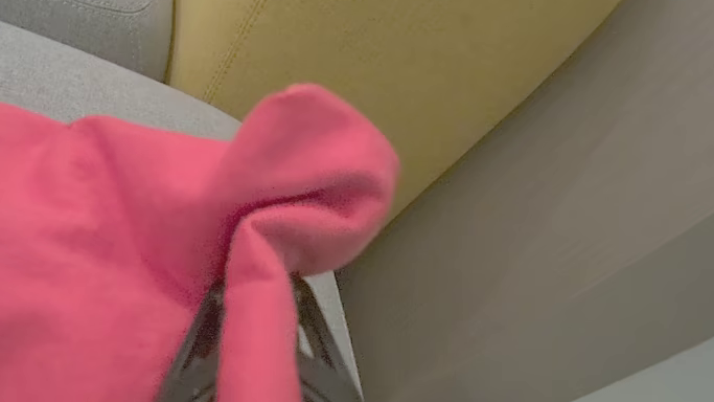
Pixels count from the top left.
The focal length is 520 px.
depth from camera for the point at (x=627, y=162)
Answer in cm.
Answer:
47.7
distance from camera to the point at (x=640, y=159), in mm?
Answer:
471
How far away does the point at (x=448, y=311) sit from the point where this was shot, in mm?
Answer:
566
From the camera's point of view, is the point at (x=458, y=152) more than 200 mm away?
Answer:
yes
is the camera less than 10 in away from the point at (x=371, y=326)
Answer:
no
